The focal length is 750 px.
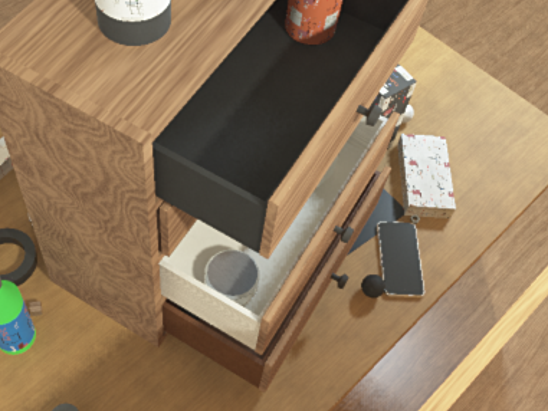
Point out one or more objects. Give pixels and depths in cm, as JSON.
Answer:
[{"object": "bottle", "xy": [5, 313], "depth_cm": 112.7}, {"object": "phone", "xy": [400, 259], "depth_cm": 141.1}, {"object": "box", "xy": [426, 176], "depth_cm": 148.5}]

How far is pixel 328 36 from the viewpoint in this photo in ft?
3.53

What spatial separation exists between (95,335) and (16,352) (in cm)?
13.1

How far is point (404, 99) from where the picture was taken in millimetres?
1418

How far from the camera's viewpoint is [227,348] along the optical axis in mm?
1184

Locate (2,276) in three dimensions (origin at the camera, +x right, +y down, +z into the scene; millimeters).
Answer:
(-474, 124, 1296)

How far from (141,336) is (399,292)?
1.527ft

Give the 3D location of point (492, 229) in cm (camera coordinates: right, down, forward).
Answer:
(42.4, 4.5, 147.8)

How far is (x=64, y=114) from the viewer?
832 millimetres

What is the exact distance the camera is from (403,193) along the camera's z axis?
1491 mm

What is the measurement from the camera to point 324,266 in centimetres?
123.7

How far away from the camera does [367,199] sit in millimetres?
1316

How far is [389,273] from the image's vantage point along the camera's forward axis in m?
1.39
